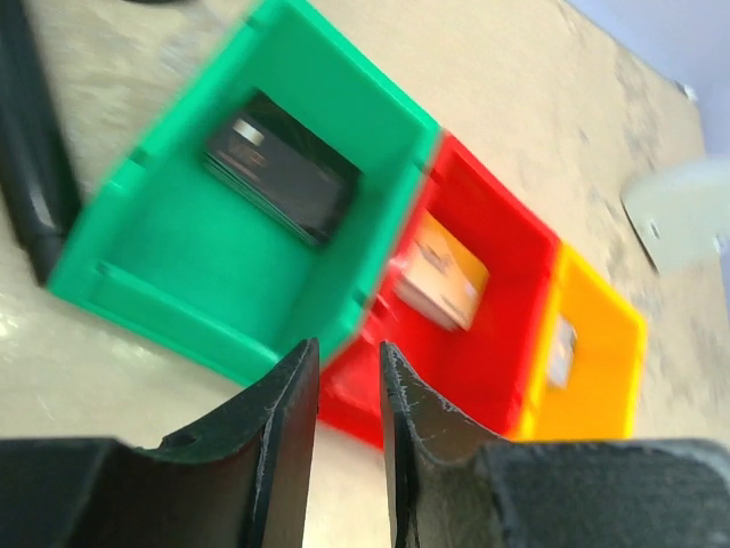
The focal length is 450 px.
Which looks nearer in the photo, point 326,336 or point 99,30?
point 326,336

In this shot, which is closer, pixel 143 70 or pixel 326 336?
pixel 326 336

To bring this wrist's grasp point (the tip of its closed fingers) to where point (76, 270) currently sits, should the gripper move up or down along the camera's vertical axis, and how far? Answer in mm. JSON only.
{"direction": "up", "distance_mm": 28}

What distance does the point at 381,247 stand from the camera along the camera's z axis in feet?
0.75

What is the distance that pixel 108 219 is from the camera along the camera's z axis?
6.79 inches

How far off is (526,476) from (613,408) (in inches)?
14.14

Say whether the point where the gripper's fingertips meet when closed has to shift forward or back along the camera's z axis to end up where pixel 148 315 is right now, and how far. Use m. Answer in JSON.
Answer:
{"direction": "forward", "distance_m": 0.055}

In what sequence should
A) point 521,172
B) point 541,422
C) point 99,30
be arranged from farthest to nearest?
1. point 521,172
2. point 541,422
3. point 99,30

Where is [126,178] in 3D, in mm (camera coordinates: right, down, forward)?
(-95, -38, 170)

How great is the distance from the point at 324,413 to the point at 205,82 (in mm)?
174

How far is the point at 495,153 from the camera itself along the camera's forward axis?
0.41m

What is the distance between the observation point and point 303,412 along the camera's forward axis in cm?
11.3

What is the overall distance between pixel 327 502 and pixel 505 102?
387 mm

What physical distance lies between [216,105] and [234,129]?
3.0cm

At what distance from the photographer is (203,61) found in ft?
0.91

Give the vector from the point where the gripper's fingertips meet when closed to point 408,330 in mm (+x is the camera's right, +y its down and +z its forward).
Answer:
(34, 13, 165)

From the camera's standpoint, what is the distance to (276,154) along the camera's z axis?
0.866ft

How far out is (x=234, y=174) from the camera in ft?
0.82

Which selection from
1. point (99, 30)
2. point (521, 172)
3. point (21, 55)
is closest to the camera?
point (21, 55)

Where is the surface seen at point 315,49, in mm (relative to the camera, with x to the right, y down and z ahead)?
(-30, -121, 235)

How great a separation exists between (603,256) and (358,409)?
37.0cm

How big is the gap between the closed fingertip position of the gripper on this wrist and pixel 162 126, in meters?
0.12

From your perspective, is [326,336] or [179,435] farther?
[326,336]

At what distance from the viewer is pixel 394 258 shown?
0.761 ft

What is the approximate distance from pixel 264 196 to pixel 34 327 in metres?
0.13

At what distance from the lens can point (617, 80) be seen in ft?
1.90

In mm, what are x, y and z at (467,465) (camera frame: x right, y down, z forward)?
(8, 16, 38)
